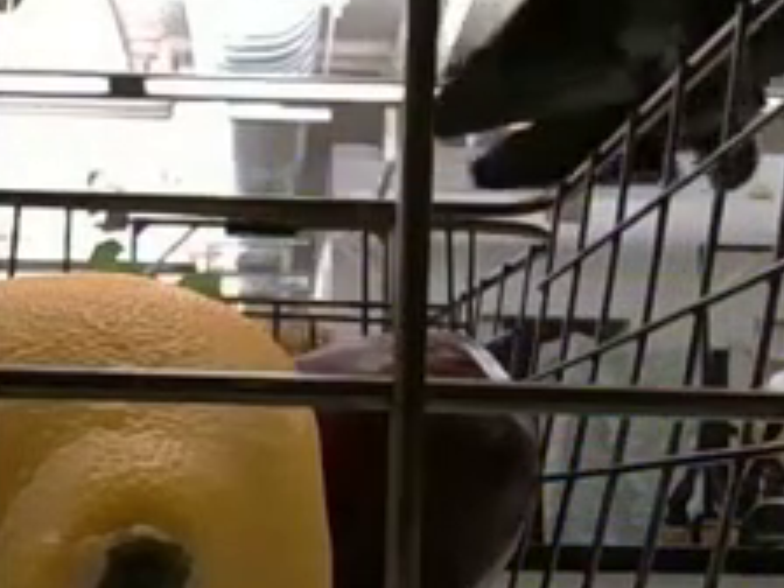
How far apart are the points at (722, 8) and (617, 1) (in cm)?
7.1
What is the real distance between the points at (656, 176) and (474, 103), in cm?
9.2
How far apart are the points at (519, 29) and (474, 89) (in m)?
0.023
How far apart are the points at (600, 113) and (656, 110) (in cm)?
2.0
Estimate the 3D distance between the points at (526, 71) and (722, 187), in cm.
12.5
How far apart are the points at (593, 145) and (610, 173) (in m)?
0.013
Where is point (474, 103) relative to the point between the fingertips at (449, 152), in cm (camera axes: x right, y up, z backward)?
0.2, 0.7, 4.4
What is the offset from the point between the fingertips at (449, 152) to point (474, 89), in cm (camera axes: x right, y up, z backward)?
0.2, 1.1, 4.4
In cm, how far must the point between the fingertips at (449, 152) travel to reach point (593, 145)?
5.6
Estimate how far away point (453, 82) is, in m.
0.380
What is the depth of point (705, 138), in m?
0.460
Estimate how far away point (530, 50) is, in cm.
36.4
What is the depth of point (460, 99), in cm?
37.8
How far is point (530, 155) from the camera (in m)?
0.435
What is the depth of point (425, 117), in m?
0.388
